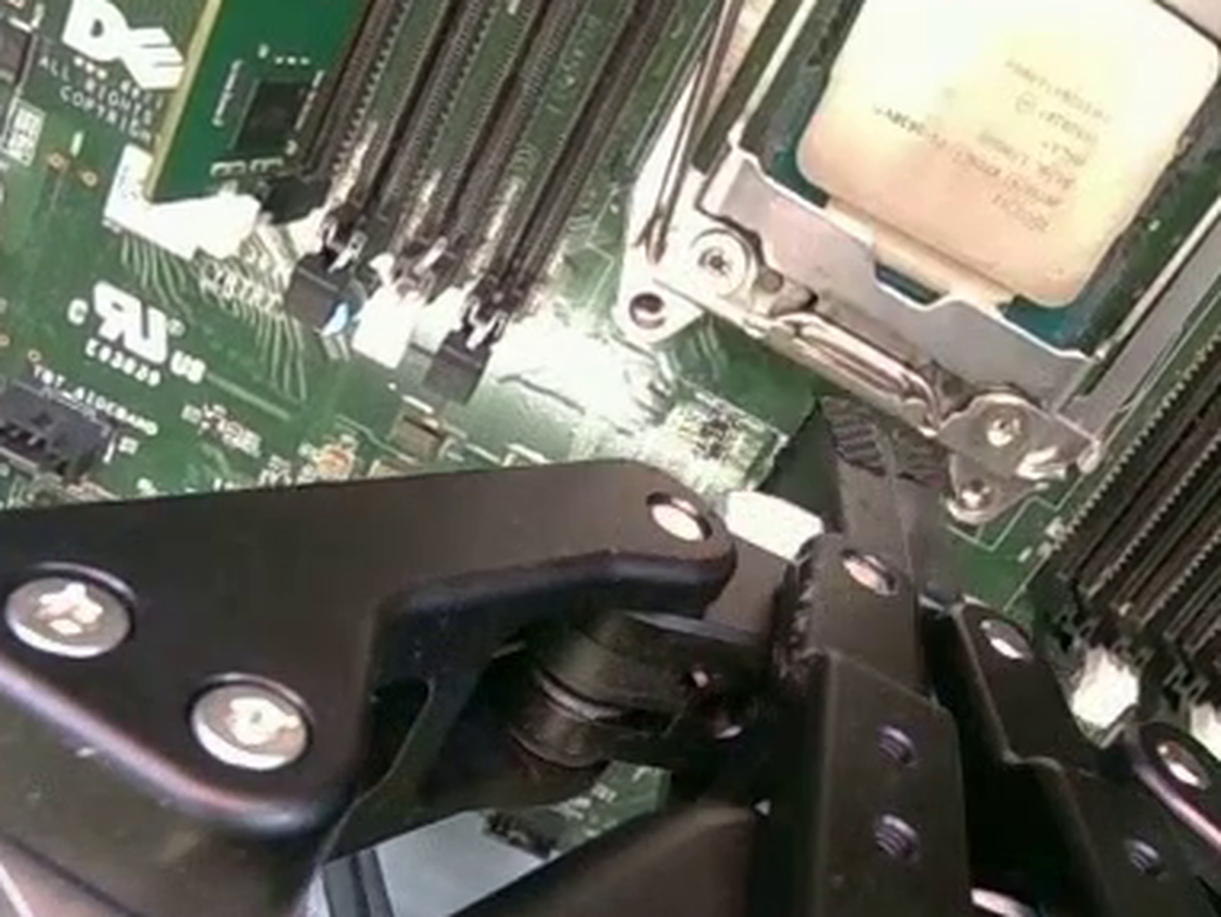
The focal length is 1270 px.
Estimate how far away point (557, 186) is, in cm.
17.2
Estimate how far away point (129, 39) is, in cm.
16.6
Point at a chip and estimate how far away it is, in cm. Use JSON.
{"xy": [1011, 103], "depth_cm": 15.9}
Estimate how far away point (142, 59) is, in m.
0.17
